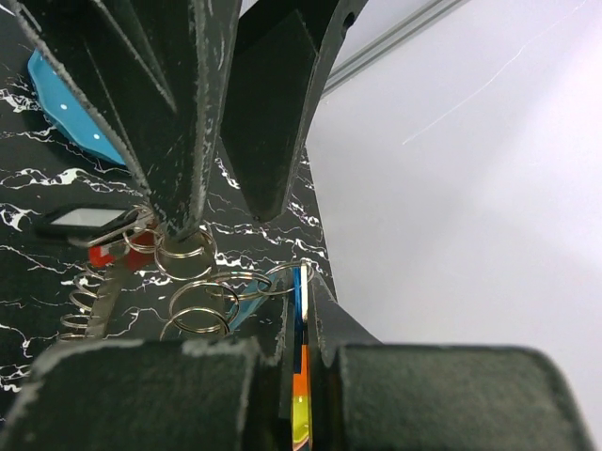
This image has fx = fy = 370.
Tell me how far into the scene the surface at column 514, row 106 sits, measured from the camera.
[A] 1079 millimetres
[B] 622 millimetres
[C] 358 millimetres
[D] 207 millimetres
[B] 622 millimetres
If I'm looking through this camera, how far away is the surface at column 584, row 412?
[A] 504 millimetres
[B] 110 millimetres
[C] 235 millimetres
[A] 504 millimetres
How far is the surface at column 316, row 94 from where the picture was taken?
[A] 136 millimetres
[B] 80 millimetres
[A] 136 millimetres
Measure the straight-line distance from the surface at column 535, row 238 to the surface at column 455, row 296.
[A] 323 millimetres
[B] 37 millimetres
[C] 157 millimetres
[D] 77 millimetres
[C] 157 millimetres
Is the surface at column 455, row 296 or is the surface at column 76, row 58 the farther one from the camera?
[A] the surface at column 76, row 58
[B] the surface at column 455, row 296
[B] the surface at column 455, row 296
how far the surface at column 514, row 106 from the surface at column 316, row 94
[A] 363 millimetres
[B] 212 millimetres
[C] 621 millimetres
[C] 621 millimetres
what is distance of the surface at column 295, row 194 to the camera
[A] 447 millimetres
[B] 1441 millimetres
[C] 2588 millimetres
[D] 802 millimetres
[D] 802 millimetres
